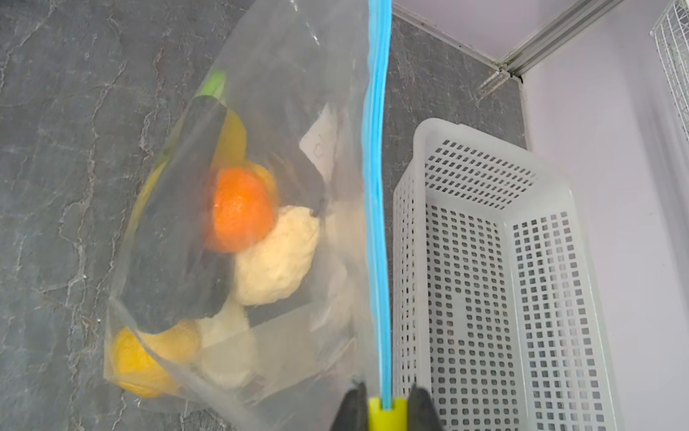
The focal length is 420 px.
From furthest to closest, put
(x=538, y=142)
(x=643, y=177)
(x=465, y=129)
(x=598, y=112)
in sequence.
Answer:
(x=538, y=142) > (x=598, y=112) > (x=643, y=177) > (x=465, y=129)

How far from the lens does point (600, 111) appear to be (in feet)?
2.00

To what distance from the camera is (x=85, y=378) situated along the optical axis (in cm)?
34.1

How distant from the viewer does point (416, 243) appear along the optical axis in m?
0.39

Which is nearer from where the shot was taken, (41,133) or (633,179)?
(41,133)

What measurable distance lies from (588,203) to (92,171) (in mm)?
622

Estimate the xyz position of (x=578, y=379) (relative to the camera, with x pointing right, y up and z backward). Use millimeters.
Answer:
(269, -174, -475)

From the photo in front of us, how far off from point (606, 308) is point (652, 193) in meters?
0.16

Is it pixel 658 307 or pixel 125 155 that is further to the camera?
pixel 658 307

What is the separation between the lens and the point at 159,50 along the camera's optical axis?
43.4cm

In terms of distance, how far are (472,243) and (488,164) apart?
10.8 cm

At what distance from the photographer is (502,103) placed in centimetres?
69.3

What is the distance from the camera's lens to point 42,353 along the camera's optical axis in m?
0.33

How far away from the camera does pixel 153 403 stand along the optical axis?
0.35 meters

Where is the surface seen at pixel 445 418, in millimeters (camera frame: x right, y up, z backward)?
(111, -200, -461)

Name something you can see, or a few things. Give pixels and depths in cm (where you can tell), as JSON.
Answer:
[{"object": "food", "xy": [237, 216]}, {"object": "blue zipper", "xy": [379, 73], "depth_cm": 9.7}, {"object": "yellow slider", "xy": [387, 428], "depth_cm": 8.8}]

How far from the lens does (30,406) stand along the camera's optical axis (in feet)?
1.06

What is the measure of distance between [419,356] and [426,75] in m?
0.41
